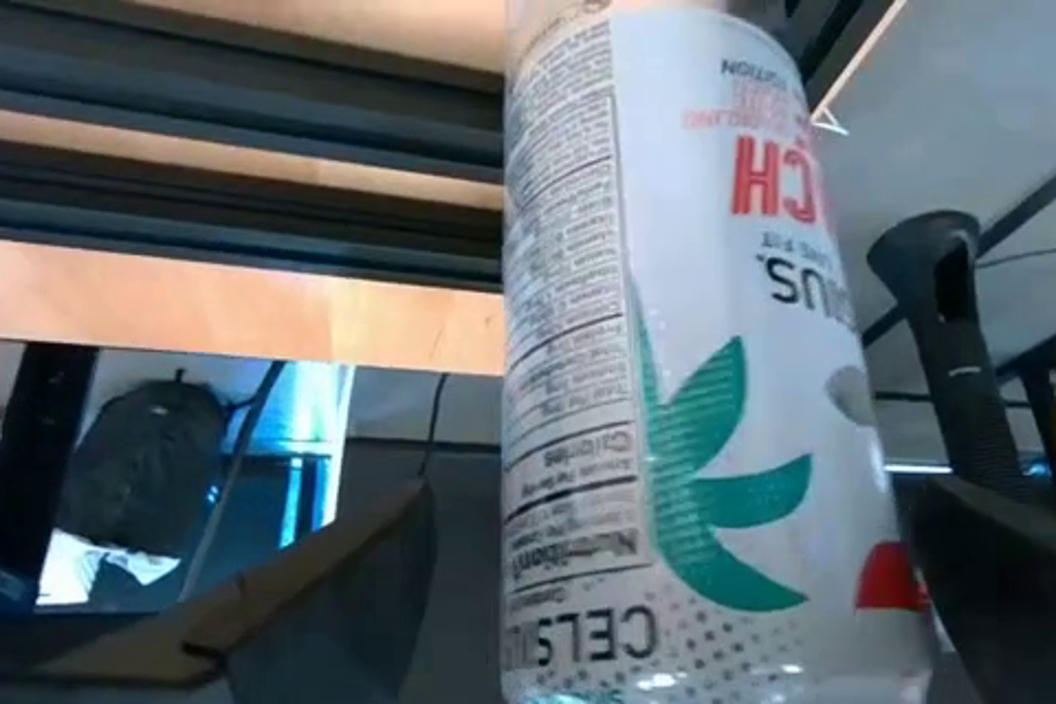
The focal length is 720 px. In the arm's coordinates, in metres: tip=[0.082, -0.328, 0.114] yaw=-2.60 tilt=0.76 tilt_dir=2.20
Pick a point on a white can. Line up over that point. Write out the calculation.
White can: at (700, 397)
Going straight down, the gripper lands at: (610, 13)
Gap right in the image ~ 0.001 m
Gap up in the image ~ 0.029 m (measured in the arm's xy plane; from this camera angle, the point appears below the landing spot)
Image right, in the arm's axes = (cos(yaw), sin(yaw)) = (cos(-2.60), sin(-2.60)) = (-0.857, -0.516)
Image up, in the arm's axes = (-sin(yaw), cos(yaw)) = (0.516, -0.857)
Move = gap right * image right + gap up * image up = 0.001 * (-0.857, -0.516) + 0.029 * (0.516, -0.857) = (0.014, -0.025) m
Goal = tip + move = (0.082, -0.328) + (0.014, -0.025) = (0.096, -0.353) m
Length of the move = sqrt(0.014**2 + (-0.025)**2) = 0.029 m
Lined up to begin with (within 0.02 m)? 0.029 >= 0.02, so no
